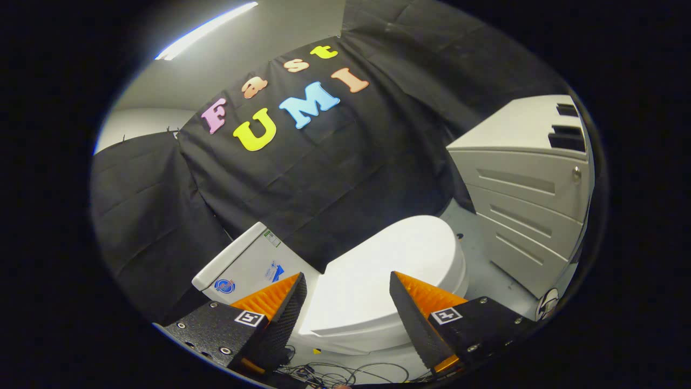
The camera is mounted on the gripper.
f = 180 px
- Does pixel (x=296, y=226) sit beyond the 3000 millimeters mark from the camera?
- Nope
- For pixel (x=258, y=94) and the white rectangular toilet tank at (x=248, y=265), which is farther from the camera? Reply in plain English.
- Pixel (x=258, y=94) is the farther one.
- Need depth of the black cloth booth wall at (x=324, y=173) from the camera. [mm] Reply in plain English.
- That's 1116 millimeters.
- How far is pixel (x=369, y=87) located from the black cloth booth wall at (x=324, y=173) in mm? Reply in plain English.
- Best guess: 814 millimeters.
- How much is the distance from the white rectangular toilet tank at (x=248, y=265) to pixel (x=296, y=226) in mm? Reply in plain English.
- 779 millimeters or so.
